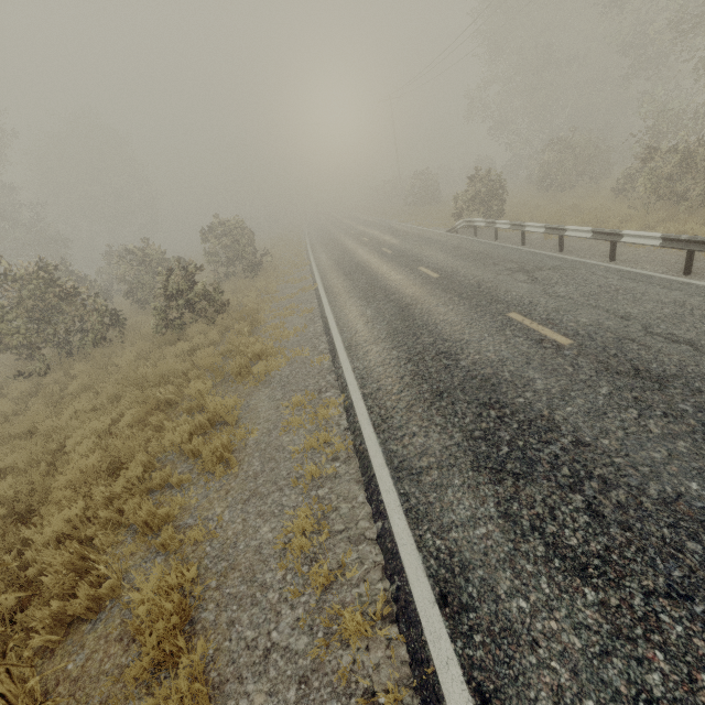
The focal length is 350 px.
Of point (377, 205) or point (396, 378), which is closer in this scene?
point (396, 378)

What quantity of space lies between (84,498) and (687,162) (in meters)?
18.7

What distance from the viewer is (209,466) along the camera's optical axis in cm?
514

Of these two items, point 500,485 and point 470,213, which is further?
point 470,213

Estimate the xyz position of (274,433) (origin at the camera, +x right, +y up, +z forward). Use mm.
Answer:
(-1305, -1360, 5922)

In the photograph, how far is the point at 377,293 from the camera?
11.1 meters

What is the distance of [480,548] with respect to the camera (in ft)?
10.5

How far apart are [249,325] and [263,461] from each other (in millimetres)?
6602

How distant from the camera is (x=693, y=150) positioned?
11453 millimetres

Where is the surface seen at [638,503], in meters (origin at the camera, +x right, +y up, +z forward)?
(2.58, -1.37, 3.19)

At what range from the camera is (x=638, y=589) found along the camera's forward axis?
8.62ft

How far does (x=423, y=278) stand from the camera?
1138cm

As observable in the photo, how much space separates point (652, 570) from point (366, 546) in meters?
2.39

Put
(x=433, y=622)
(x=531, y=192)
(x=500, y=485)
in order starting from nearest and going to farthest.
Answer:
(x=433, y=622)
(x=500, y=485)
(x=531, y=192)

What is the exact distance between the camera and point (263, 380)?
7852mm

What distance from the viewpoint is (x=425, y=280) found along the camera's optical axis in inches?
437

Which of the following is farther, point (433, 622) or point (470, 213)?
point (470, 213)

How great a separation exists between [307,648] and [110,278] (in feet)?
93.6

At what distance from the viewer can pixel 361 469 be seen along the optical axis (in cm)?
463

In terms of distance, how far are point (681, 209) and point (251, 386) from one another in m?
15.0

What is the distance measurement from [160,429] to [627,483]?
7436 mm

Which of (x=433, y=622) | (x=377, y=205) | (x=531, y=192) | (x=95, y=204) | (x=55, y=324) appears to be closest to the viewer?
(x=433, y=622)
